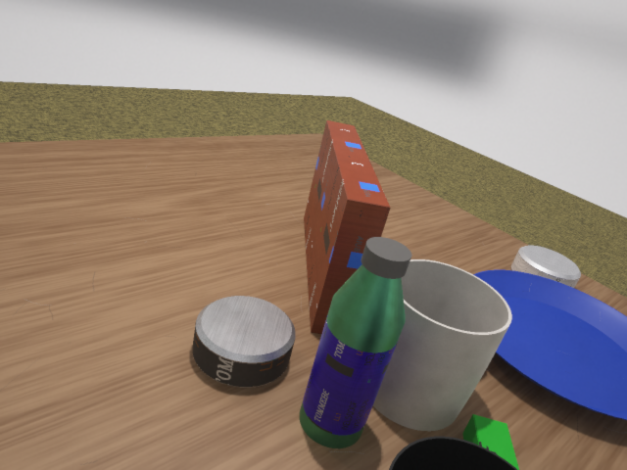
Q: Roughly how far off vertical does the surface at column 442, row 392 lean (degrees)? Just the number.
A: 2
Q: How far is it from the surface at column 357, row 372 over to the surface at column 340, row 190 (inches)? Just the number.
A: 7.0
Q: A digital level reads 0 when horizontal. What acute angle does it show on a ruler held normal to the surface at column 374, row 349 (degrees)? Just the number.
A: 0
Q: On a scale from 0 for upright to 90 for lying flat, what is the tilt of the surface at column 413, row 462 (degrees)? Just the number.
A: 0
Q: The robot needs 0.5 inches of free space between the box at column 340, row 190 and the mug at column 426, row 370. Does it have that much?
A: yes
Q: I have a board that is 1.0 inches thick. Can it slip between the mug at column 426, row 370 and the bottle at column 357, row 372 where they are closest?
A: no
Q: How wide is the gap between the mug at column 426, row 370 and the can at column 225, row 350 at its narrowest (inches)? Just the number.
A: 2.5
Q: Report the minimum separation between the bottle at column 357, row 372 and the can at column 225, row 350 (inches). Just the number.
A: 1.1
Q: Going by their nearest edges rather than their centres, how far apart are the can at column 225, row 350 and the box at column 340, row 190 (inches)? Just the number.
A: 1.3
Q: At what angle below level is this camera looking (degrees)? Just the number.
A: 27
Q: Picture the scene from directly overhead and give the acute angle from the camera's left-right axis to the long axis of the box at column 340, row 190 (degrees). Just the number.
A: 87
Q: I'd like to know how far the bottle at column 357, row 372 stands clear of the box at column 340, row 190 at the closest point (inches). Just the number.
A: 3.0
